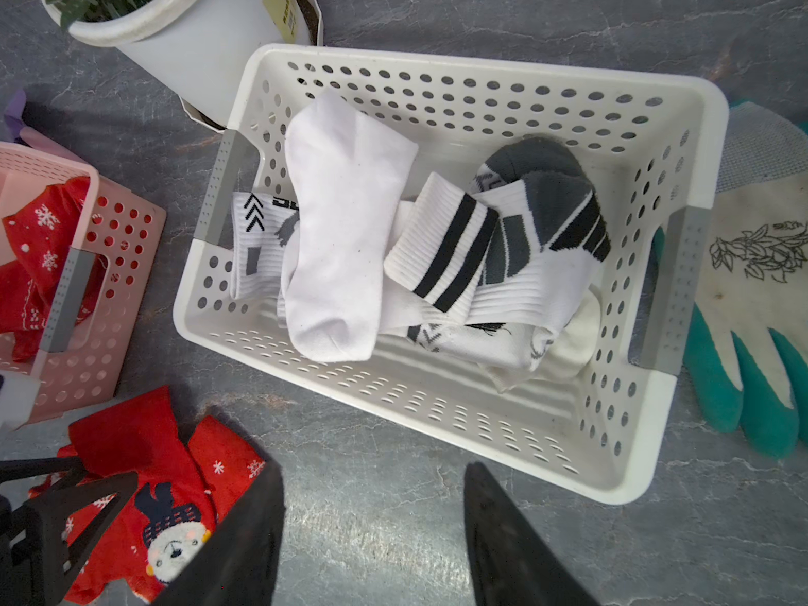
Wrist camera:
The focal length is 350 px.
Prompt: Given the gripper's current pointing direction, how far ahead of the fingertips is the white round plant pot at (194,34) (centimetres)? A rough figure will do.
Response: Approximately 21 centimetres.

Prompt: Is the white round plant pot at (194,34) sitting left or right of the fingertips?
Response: Left.

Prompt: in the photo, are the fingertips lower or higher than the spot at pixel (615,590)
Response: Higher.

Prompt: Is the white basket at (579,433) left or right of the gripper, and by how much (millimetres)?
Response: Right: 133 millimetres.

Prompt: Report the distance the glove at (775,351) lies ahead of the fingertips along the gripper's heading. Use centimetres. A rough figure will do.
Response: Approximately 10 centimetres.

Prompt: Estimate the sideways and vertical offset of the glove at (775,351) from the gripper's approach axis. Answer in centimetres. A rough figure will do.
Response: Right: 24 centimetres, down: 3 centimetres.

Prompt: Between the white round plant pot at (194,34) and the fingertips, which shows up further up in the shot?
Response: The white round plant pot at (194,34).

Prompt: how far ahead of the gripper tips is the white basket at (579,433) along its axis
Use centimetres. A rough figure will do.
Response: Approximately 10 centimetres.

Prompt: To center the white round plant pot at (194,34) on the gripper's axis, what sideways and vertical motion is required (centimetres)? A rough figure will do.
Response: Left: 12 centimetres, up: 13 centimetres.

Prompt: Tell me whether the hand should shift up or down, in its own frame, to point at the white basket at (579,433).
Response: Down.

